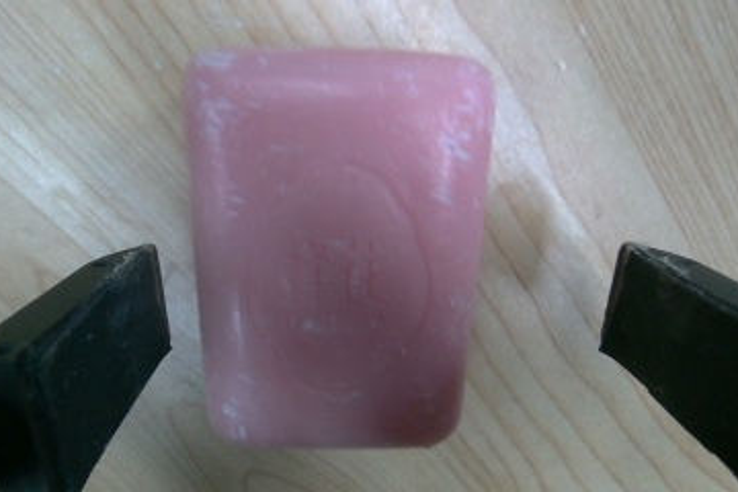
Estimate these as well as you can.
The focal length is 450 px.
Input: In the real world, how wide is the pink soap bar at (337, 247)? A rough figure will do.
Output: Best guess: 2 inches.
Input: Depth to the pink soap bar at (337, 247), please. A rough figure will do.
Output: It's about 3 inches away.
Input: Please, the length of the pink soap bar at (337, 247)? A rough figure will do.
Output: That's around 3 inches.
